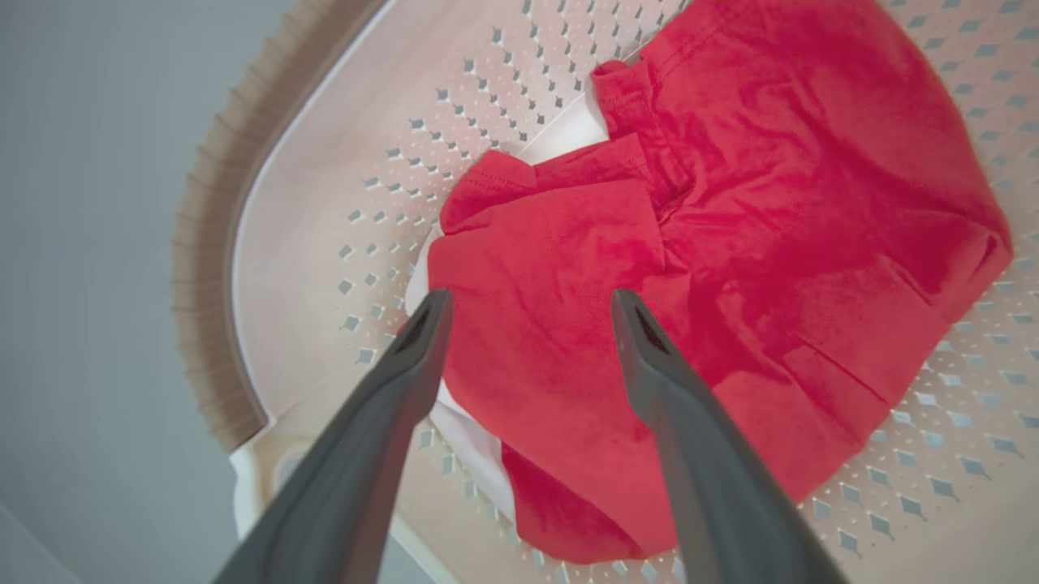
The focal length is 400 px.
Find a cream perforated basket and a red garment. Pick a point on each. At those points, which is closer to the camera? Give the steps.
Cream perforated basket: pixel (391, 86), depth ≈ 11.0 cm
Red garment: pixel (777, 201), depth ≈ 19.1 cm
Compare the depths: 11.0 < 19.1
Closer: cream perforated basket
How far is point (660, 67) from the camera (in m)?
0.182
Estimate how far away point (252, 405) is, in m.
0.098
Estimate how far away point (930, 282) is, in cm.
14.9
